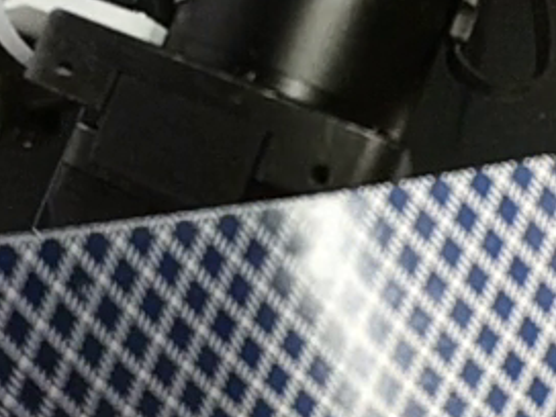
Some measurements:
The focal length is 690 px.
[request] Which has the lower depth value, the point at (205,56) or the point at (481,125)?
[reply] point at (205,56)
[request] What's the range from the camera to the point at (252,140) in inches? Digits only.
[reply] 4.0
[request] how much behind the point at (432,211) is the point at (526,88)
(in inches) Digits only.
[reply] 5.4
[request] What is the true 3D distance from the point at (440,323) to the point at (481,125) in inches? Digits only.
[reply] 6.0
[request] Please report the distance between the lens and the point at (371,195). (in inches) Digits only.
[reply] 2.5
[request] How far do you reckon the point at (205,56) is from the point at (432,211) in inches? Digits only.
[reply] 3.0
